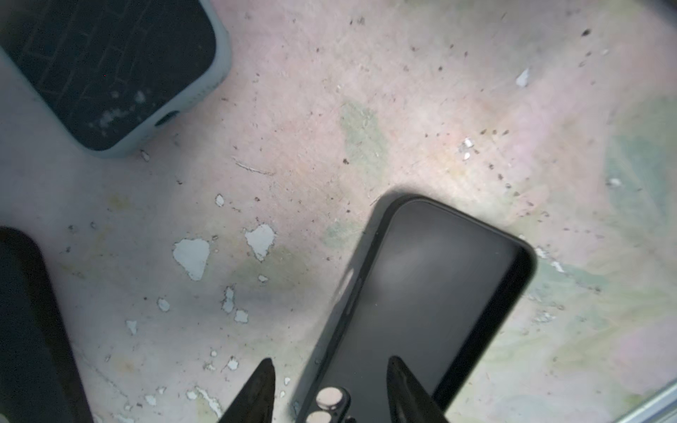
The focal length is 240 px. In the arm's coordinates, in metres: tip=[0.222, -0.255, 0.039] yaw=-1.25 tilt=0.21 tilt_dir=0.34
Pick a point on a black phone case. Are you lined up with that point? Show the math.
Black phone case: at (445, 274)
Where the gripper would land: (327, 318)
Error right in the picture ≈ 0.058 m
Error up in the picture ≈ 0.024 m
Picture right, in the arm's axes = (cos(yaw), sin(yaw)) = (cos(-1.25), sin(-1.25)) = (0.315, -0.949)
Picture up, in the arm's axes = (-sin(yaw), cos(yaw)) = (0.949, 0.315)
Move = error right × picture right + error up × picture up = 0.058 × (0.315, -0.949) + 0.024 × (0.949, 0.315) = (0.041, -0.047) m
New position = tip + move = (0.222, -0.255) + (0.041, -0.047) = (0.263, -0.302) m
Length of the move = √(0.041² + (-0.047)²) = 0.062 m
Lined up (within 0.02 m)? 0.062 ≥ 0.02, so no
